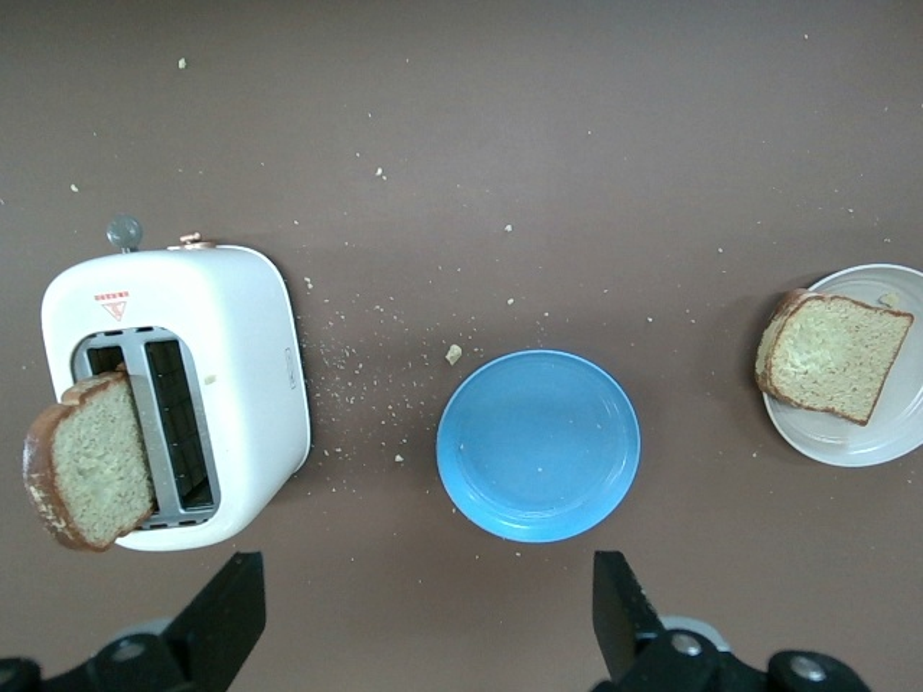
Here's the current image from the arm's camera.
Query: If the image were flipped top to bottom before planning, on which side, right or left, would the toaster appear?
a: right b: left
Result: b
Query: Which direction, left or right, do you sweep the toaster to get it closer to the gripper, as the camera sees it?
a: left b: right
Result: b
